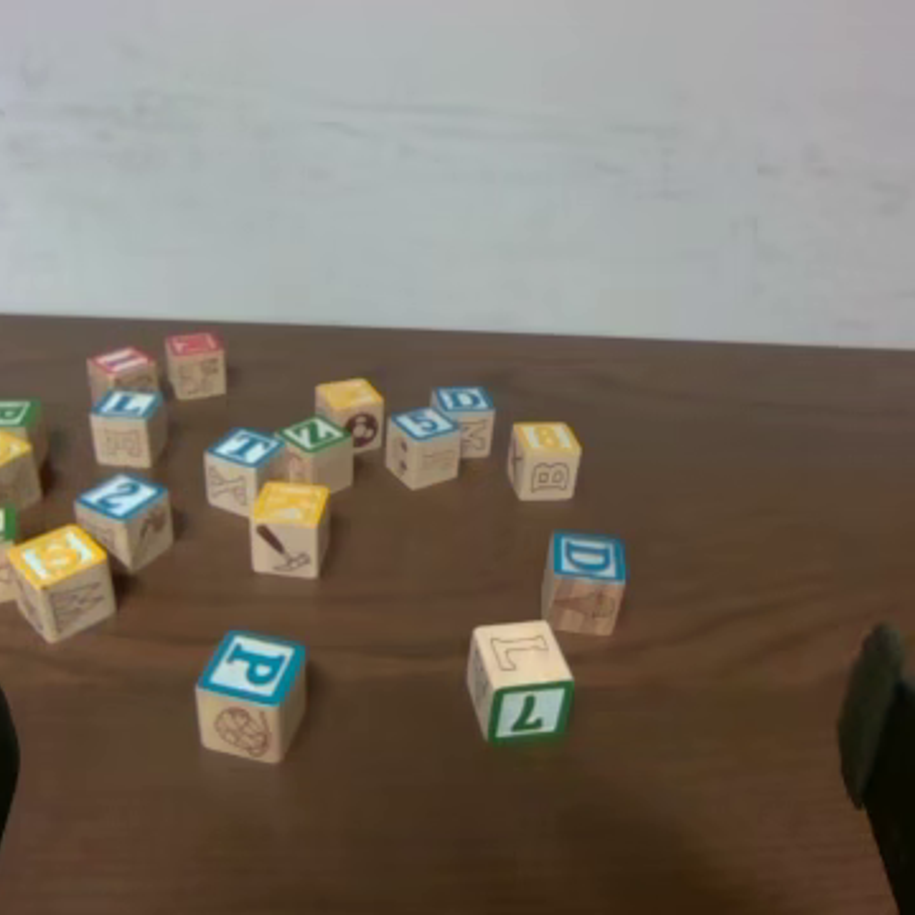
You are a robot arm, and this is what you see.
Operator: If I'm looking through this camera, how far away is the yellow-faced cube at pixel <62, 562>? [cm]
Robot: 32.0 centimeters
Operator: To grasp the yellow-faced cube at pixel <62, 562>, what opening width is needed? [cm]
Robot: 3.6 centimeters
